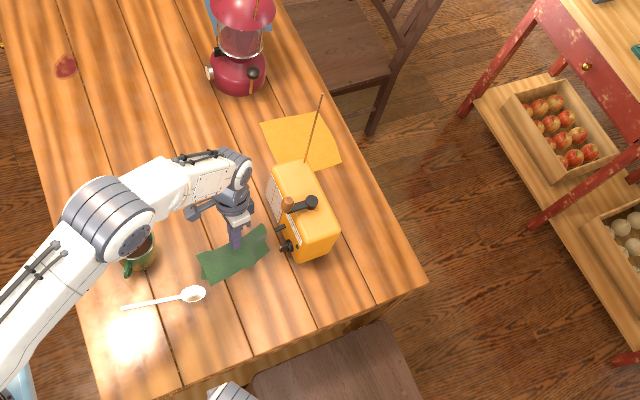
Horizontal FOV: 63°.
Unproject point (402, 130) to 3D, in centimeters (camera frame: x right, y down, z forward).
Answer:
(38.0, -32.0, 241.2)

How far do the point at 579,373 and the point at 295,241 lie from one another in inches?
60.11

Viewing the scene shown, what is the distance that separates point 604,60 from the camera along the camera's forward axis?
5.654ft

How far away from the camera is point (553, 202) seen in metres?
2.211

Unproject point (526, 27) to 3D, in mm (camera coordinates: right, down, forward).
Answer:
(785, -656, 1989)

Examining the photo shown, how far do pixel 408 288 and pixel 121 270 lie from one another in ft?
2.112

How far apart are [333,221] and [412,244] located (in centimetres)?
111.5

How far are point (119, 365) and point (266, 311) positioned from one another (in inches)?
12.22

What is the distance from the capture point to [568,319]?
84.58 inches

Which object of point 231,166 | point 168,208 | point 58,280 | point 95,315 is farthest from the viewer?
point 95,315

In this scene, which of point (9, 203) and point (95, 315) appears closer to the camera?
point (95, 315)

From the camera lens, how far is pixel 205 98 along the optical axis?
4.436 ft

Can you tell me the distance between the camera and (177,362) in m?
1.057

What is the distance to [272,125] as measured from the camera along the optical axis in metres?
1.355

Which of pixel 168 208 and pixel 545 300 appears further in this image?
pixel 545 300

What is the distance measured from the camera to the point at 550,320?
6.988 feet

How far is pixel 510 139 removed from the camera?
231.9 centimetres

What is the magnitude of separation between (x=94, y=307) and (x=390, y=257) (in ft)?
2.173

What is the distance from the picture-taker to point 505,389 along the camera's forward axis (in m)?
1.964

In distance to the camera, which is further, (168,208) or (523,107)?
(523,107)

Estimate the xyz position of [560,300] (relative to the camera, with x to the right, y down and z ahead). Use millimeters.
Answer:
(1002, 419, 2180)

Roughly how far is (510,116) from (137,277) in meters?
1.819

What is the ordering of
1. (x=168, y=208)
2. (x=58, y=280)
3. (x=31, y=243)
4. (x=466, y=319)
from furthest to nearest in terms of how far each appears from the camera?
(x=466, y=319), (x=31, y=243), (x=168, y=208), (x=58, y=280)
